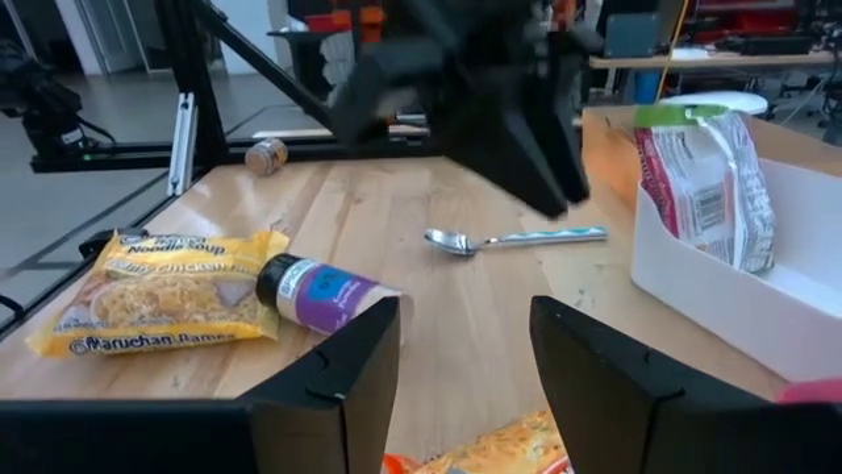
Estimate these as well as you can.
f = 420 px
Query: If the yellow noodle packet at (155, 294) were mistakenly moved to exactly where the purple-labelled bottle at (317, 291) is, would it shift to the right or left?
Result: right
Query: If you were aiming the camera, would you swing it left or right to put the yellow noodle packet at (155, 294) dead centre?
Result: left
